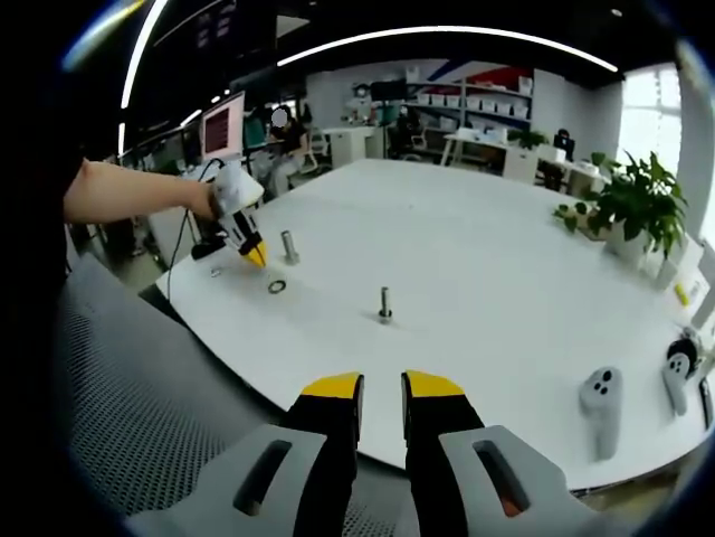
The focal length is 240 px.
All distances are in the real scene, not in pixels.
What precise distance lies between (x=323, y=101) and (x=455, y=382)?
6661mm

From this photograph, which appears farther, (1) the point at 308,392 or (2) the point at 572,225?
(2) the point at 572,225

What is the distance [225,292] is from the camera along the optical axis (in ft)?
1.294

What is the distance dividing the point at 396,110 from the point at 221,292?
4.317 meters

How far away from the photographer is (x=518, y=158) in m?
2.206

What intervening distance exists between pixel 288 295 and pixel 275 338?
9.0 centimetres

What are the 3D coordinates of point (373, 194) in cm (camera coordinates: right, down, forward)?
(-0.4, -24.4, 75.7)

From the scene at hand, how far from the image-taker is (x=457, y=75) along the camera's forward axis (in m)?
3.758

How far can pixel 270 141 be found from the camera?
1783 millimetres

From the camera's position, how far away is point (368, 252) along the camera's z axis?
0.480m

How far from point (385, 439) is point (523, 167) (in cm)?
301.3

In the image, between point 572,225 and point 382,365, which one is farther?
point 572,225

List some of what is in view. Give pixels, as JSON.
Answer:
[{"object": "small ring", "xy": [216, 271]}]

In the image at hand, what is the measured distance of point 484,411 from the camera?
0.215 meters

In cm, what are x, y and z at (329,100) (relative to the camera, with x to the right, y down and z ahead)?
(-118.7, -432.7, 490.2)

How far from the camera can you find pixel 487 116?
382.3 centimetres

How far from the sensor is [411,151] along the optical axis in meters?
4.304

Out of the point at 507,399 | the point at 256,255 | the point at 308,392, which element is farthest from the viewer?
the point at 256,255
